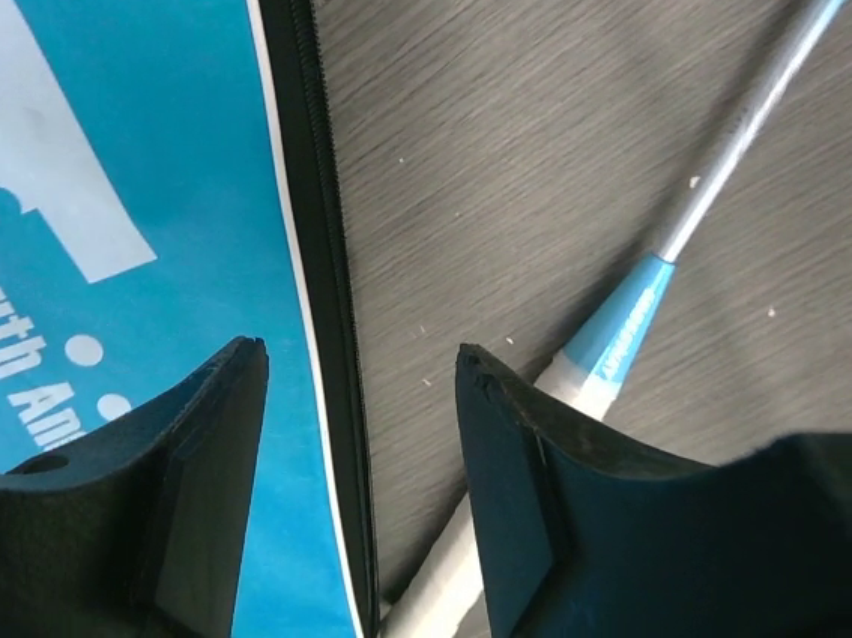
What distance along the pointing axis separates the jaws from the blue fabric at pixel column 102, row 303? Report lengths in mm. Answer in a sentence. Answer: In the gripper's forward direction, the gap from the tips to the blue fabric at pixel column 102, row 303 measures 32 millimetres.
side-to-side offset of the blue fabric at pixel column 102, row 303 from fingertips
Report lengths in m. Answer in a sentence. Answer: For the fingers to line up with the blue fabric at pixel column 102, row 303, the hand should shift 0.082 metres left.
